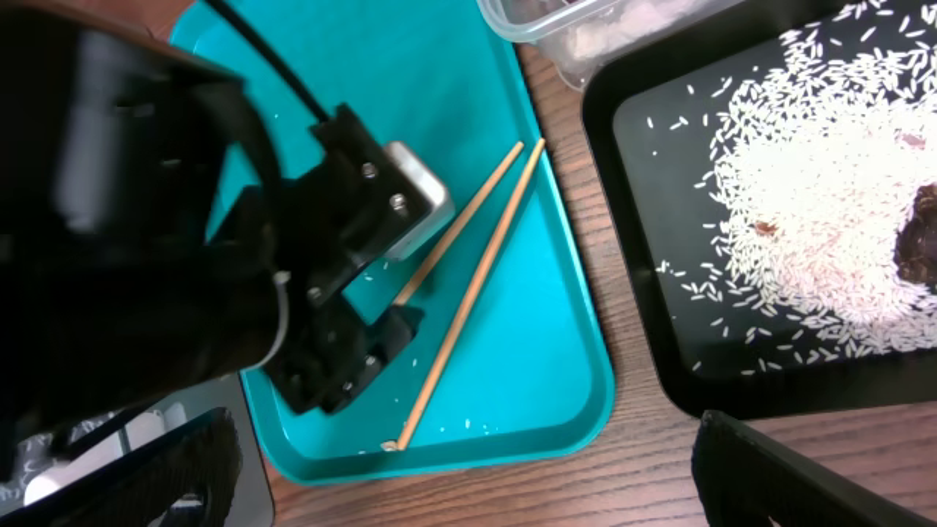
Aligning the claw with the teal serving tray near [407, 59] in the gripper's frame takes 4 cm left and 6 cm up.
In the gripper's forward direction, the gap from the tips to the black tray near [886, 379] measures 11 cm.
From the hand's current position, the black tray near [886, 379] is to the right.
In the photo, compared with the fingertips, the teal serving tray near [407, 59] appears higher.
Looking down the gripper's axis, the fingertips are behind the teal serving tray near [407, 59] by 29 cm.
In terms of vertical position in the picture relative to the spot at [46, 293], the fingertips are further down.
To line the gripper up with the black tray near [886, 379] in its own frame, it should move 20 cm right and 7 cm down.
